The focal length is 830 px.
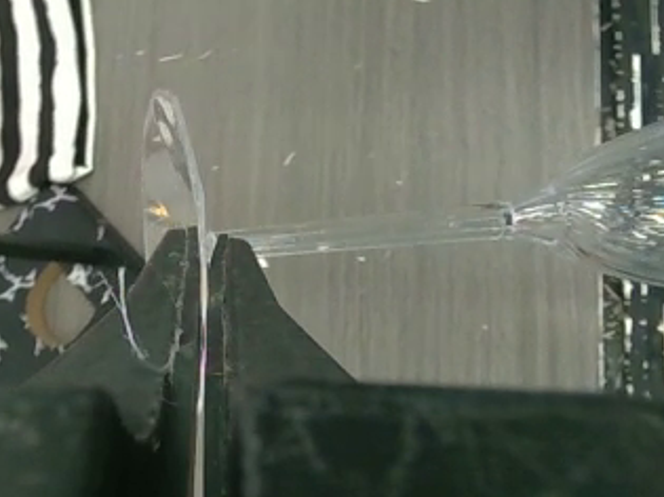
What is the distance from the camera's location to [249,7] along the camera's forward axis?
0.53 meters

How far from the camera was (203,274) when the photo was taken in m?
0.12

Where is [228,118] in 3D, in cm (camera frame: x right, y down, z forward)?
(-6.7, -8.3, 52.5)

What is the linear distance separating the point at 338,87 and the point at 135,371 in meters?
0.43

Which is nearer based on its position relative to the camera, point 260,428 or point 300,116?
point 260,428

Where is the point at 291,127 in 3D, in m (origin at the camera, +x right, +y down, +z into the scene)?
(-0.025, -0.075, 0.511)

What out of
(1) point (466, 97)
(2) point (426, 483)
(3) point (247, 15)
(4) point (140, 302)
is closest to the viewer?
(2) point (426, 483)

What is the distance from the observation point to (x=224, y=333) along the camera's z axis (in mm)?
96

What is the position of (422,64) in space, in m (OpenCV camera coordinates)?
(0.053, -0.109, 0.489)

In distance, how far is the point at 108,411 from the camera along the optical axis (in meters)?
0.04

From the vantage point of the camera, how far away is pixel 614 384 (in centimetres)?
44.8

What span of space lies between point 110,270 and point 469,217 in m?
0.22

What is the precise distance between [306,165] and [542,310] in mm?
156

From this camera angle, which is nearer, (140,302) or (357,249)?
(140,302)

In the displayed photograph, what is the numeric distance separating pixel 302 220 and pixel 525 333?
0.14m

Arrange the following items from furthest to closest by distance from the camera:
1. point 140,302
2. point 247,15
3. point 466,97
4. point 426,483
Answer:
point 247,15, point 466,97, point 140,302, point 426,483

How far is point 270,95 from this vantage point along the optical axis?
0.52 meters

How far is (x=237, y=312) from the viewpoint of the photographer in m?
0.10

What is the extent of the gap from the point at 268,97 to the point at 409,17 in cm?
9.9

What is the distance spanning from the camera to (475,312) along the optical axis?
471 millimetres

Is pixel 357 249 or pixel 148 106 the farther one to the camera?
pixel 148 106

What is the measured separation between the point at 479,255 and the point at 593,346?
7.2cm

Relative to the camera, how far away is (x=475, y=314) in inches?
18.52
